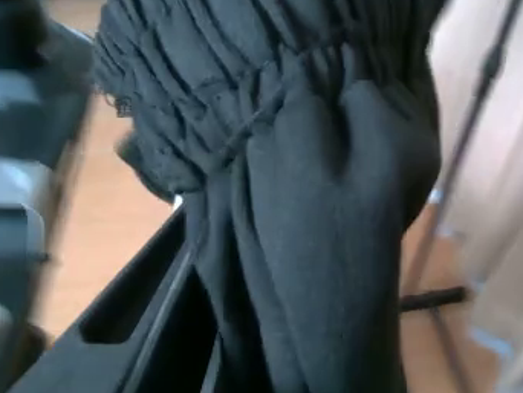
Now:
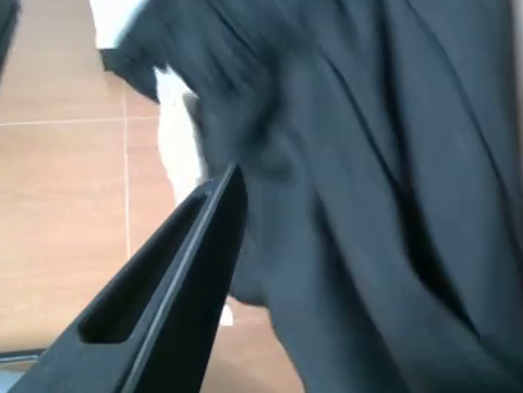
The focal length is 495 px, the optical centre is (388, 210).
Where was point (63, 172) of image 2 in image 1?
[132, 196]
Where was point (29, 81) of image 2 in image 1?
[103, 111]
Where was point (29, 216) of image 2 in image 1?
[101, 238]
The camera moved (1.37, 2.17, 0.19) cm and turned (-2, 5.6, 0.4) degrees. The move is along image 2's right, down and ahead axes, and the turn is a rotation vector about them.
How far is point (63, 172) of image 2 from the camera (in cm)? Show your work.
Same point in image 1: (132, 196)
Lens distortion: small
Without the rotation = (132, 196) rotated by (2, -5.6, -0.4) degrees = (67, 179)
Parallax in y = 179 - 172 = 7 px, too small to triangulate
Estimated depth ≈ 141.8 cm
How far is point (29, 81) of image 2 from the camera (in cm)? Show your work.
Same point in image 1: (103, 111)
Lens distortion: small
Without the rotation = (103, 111) rotated by (2, -5.6, -0.4) degrees = (31, 88)
Parallax in y = 88 - 81 = 7 px, too small to triangulate
Estimated depth ≈ 159.9 cm
